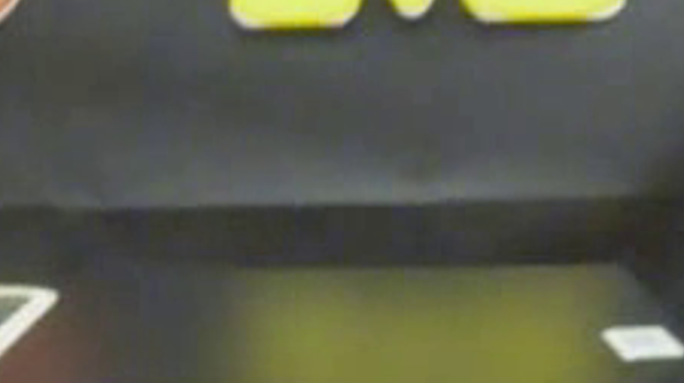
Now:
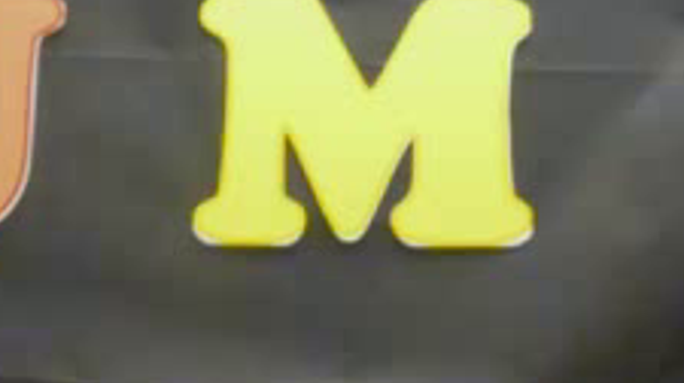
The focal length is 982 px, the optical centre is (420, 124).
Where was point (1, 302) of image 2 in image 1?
[8, 118]
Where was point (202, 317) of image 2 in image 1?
[242, 118]
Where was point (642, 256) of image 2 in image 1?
out of view
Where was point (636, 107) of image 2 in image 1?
out of view
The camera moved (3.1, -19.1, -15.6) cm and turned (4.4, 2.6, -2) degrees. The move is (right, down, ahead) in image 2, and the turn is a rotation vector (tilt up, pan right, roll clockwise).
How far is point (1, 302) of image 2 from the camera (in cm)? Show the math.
Match in image 1: (8, 118)
Lens distortion: too large to triangulate
Estimated depth ≈ 97.2 cm
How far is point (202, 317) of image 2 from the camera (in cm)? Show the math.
Match in image 1: (242, 118)
Lens distortion: too large to triangulate
Estimated depth ≈ 99.7 cm
